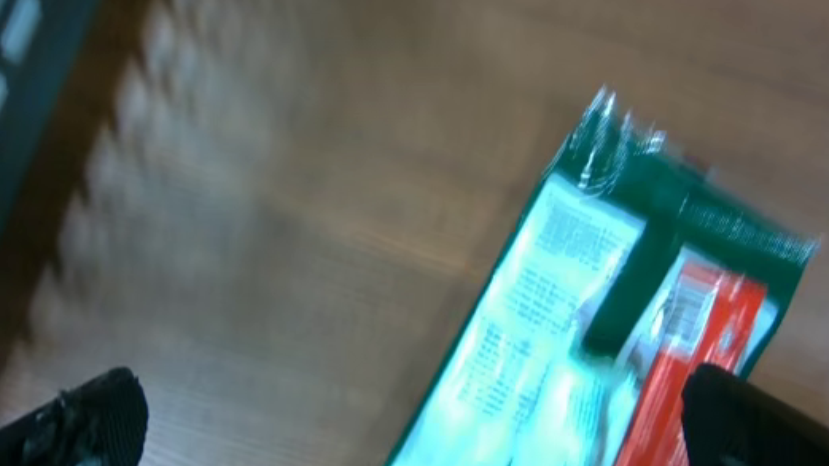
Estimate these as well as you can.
Query: fingertips—the green packet at pixel (624, 210) distance?
Result: 18.8 centimetres
